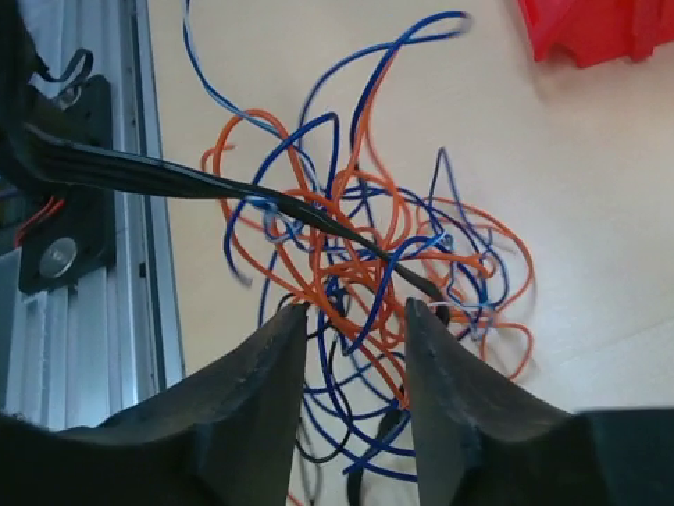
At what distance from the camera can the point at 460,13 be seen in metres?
0.354

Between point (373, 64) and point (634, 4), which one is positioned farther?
point (373, 64)

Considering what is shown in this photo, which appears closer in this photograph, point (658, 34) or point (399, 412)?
point (399, 412)

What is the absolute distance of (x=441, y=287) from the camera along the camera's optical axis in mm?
262

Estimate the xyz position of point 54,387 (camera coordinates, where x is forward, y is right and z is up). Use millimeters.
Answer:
(331, -164, -78)

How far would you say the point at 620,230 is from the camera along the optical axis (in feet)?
0.808

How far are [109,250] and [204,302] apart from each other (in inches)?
3.42

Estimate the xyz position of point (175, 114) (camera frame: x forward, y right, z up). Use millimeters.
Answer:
(421, -121, 105)

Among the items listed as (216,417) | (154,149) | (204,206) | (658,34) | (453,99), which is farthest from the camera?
(154,149)

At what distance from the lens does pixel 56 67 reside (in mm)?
513

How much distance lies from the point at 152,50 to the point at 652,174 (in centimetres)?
41.2

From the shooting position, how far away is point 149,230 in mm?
368

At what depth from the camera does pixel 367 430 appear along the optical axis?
0.814 ft

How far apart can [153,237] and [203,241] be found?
0.041 meters

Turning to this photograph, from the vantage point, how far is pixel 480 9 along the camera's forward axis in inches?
13.87

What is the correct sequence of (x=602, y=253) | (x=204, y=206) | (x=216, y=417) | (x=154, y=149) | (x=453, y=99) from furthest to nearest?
(x=154, y=149), (x=204, y=206), (x=453, y=99), (x=602, y=253), (x=216, y=417)

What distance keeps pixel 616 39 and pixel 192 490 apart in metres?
0.305

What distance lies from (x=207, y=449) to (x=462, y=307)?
20.4 cm

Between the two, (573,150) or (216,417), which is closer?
(216,417)

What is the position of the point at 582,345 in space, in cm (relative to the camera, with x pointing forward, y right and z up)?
(22.9, 10.6, -4.0)

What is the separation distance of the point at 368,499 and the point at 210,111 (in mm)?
291

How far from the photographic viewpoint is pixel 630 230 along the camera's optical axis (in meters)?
0.245

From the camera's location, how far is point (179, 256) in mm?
346
